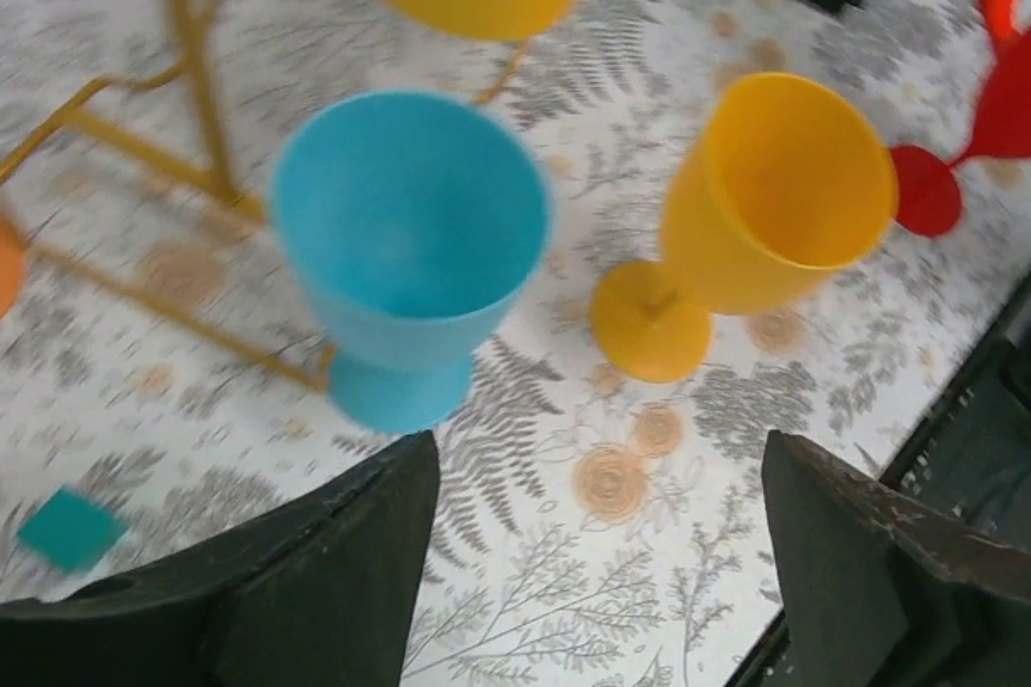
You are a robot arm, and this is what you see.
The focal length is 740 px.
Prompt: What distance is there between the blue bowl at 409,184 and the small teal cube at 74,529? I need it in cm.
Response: about 19.4 cm

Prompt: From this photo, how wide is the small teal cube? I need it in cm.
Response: about 3.0 cm

